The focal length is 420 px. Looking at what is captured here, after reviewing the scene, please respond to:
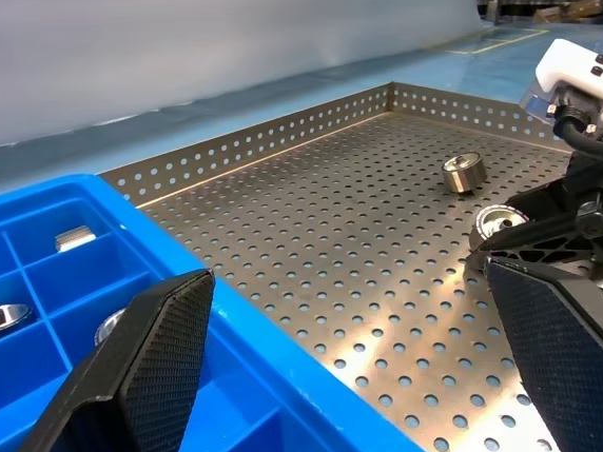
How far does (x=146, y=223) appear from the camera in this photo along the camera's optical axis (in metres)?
0.238

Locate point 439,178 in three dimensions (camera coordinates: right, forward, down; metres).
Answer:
(0.134, 0.398, -0.046)

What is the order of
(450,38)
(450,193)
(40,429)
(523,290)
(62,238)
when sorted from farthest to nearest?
(450,38), (450,193), (62,238), (523,290), (40,429)

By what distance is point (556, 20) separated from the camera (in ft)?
3.985

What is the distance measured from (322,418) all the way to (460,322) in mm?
141

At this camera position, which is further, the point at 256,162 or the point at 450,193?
the point at 256,162

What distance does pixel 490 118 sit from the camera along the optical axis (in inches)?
18.81

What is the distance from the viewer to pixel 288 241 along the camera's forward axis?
1.056 feet

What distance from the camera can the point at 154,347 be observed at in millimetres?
72

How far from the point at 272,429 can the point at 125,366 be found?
10.4 cm

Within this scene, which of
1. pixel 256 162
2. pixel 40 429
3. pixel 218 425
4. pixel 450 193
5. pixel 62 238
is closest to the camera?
pixel 40 429

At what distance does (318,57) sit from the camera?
2.511 feet

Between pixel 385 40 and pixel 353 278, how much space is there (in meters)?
0.730

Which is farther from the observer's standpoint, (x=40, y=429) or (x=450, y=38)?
(x=450, y=38)

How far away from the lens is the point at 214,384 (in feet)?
0.667

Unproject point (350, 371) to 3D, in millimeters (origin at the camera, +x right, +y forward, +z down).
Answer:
(26, 216, 76)

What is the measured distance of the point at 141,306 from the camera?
8.1cm

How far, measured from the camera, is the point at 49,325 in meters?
0.194

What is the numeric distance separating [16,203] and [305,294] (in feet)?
0.650

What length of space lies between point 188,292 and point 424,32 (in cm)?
99.9

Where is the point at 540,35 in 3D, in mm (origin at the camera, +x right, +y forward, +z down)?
(609, 1024, -487)

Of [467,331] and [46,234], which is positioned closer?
[467,331]

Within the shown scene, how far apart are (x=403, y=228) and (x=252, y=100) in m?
0.394
